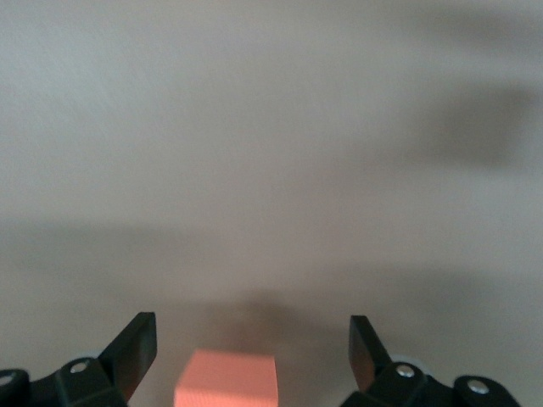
How far left or right of the fingertips is the bright pink foam cube? Report lengths in inches.
Left: 1.0 in

remaining fingertip advance to the bright pink foam cube? Report lengths in inches.
Roughly 1.6 in

For the gripper to line up with the bright pink foam cube, what vertical move in the gripper's own frame is needed? Report lengths in inches.
Down: 2.0 in

